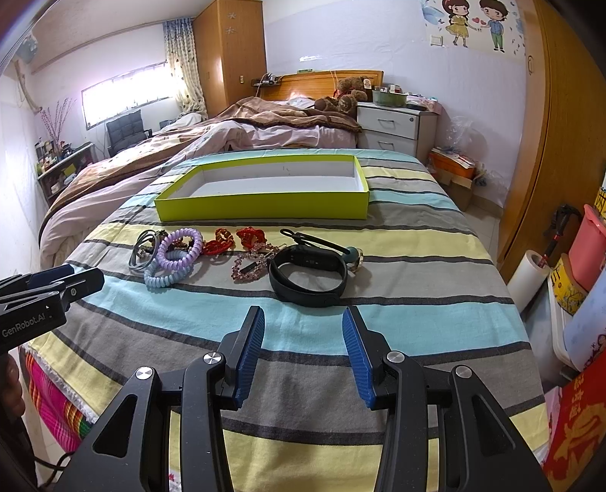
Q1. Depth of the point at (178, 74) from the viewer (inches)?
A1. About 79.7 inches.

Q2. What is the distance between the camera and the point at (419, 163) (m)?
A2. About 0.439 metres.

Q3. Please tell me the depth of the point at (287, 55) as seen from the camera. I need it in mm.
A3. About 1870 millimetres.

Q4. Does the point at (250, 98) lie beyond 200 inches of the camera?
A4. No.

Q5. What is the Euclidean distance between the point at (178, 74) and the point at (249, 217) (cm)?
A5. About 310.2 centimetres.

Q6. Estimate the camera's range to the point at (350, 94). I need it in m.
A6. About 1.225 metres.

